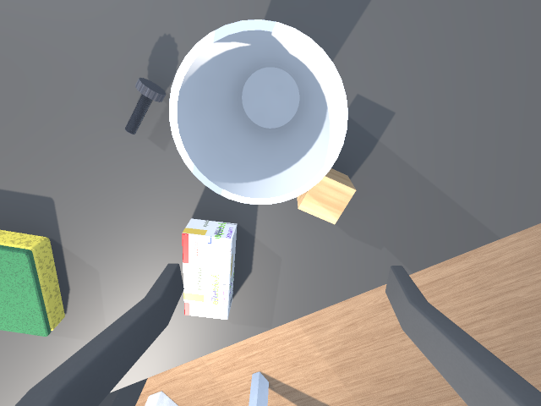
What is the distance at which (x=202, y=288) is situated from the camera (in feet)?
0.823

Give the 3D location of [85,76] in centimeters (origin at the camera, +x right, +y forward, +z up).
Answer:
(-13.4, 20.7, 9.1)

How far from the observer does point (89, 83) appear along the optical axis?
20.9cm

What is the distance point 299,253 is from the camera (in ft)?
0.861

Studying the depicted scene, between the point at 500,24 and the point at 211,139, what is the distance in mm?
198

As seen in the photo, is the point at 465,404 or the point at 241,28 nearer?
the point at 241,28

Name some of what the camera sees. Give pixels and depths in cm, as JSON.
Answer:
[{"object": "box", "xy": [209, 267], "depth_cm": 24.1}, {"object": "cup", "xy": [258, 112], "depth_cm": 20.8}, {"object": "bolt", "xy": [144, 101], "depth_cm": 20.1}, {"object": "block", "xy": [328, 196], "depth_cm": 20.5}, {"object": "sponge", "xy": [28, 285], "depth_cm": 25.8}]

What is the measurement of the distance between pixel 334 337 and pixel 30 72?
66.42 inches

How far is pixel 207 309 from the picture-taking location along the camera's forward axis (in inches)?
10.28

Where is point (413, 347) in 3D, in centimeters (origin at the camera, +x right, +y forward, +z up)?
(78.9, 157.6, -79.3)

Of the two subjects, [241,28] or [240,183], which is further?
[240,183]

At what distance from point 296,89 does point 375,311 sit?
5.011 ft

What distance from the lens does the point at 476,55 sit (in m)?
0.190

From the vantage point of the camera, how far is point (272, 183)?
132mm

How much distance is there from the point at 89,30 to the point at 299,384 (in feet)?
6.592

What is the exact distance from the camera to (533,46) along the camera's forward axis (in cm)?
18.6

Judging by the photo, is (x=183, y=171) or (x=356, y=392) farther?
(x=356, y=392)

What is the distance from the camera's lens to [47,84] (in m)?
0.211
